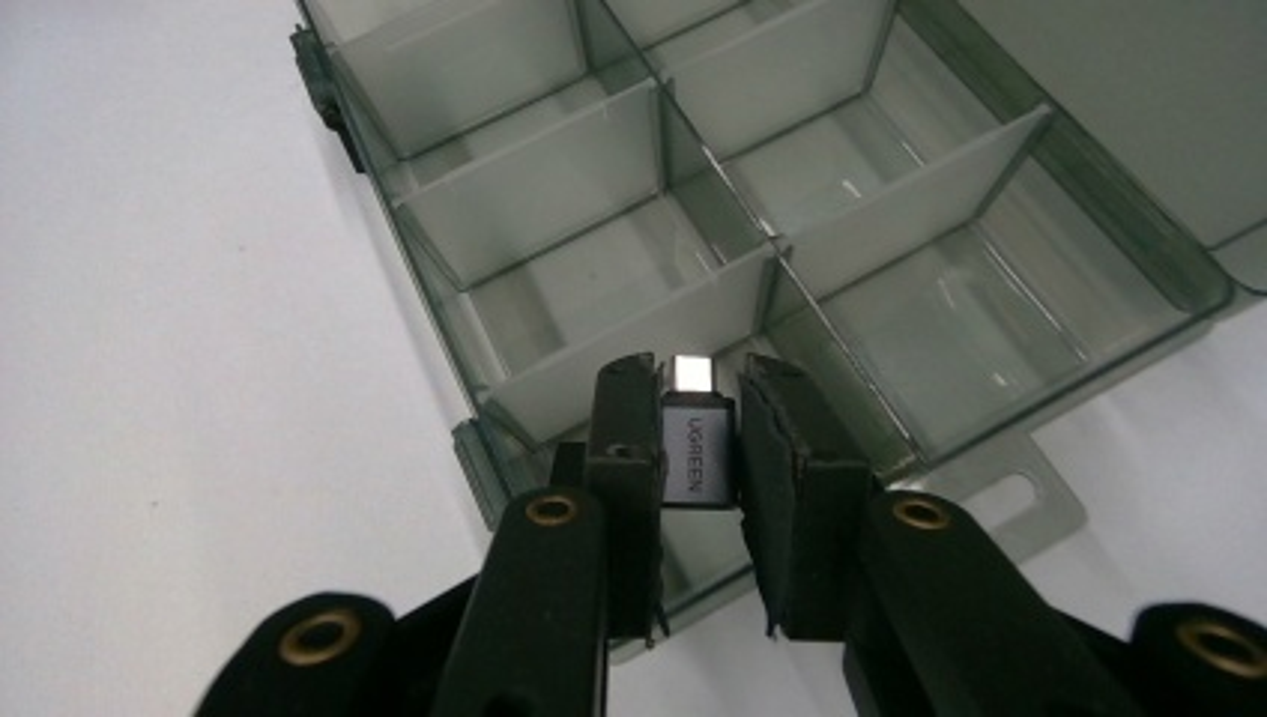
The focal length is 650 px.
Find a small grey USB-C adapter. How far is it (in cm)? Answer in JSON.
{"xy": [697, 410], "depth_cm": 9.3}
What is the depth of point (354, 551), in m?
0.154
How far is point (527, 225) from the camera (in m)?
0.160
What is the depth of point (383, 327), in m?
0.174
